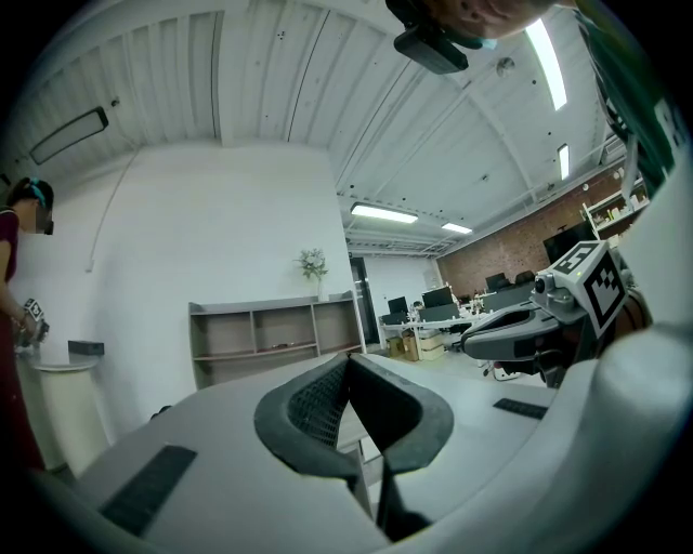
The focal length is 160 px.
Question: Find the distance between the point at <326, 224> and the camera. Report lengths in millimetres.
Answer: 1542 millimetres

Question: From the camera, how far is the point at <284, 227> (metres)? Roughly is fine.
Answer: 1.34 metres

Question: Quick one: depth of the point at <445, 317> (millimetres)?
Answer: 3524 millimetres

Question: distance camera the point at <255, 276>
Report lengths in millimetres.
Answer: 1140 millimetres

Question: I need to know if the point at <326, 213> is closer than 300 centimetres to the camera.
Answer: yes

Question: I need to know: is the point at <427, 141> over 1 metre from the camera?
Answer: yes

